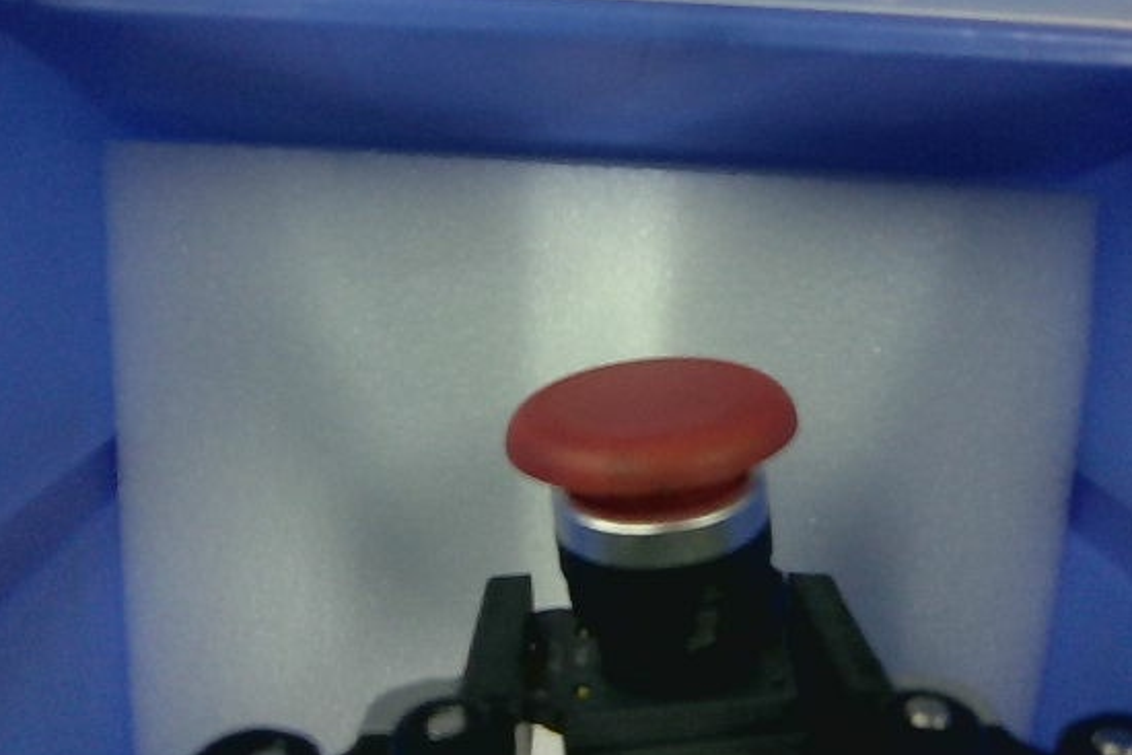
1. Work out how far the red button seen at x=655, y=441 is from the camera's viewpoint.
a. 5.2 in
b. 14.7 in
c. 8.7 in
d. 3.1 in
a
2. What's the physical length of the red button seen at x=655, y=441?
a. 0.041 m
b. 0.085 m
a
